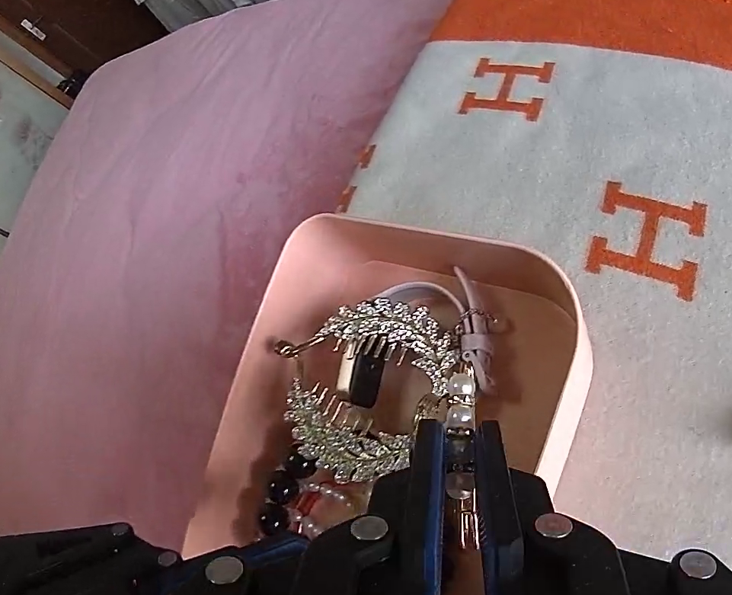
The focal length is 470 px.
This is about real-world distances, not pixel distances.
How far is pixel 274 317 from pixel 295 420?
0.048m

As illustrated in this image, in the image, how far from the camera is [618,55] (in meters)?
0.195

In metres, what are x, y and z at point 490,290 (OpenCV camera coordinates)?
(0.051, -0.003, 0.187)

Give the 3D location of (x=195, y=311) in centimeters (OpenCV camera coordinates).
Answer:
(-19.8, 1.3, 51.3)

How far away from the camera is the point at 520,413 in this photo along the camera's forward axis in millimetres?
165

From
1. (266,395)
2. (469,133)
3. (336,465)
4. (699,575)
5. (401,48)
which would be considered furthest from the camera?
(401,48)

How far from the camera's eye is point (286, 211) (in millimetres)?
483

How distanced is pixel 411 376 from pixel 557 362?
0.060 meters

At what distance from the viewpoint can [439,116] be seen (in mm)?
240

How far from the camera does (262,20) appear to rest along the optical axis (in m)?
0.715

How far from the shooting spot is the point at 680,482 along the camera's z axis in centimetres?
12.6

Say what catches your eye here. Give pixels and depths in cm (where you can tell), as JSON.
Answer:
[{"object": "orange-and-cream H-pattern blanket", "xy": [700, 142], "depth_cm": 15.9}, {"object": "slim pearl-and-gold pin", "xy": [461, 401]}, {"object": "pale pink watch strap", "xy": [473, 310], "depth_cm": 17.0}, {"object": "pink bed cover", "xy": [190, 165], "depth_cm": 64.0}, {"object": "rhinestone leaf hair comb", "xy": [346, 450], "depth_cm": 16.2}]

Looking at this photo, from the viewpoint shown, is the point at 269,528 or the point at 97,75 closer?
the point at 269,528

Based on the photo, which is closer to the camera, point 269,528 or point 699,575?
point 699,575

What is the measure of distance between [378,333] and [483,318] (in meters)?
0.040

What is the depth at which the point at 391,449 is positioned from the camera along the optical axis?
160mm

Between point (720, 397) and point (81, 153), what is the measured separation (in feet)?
4.549

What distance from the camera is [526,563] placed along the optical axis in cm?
6.9
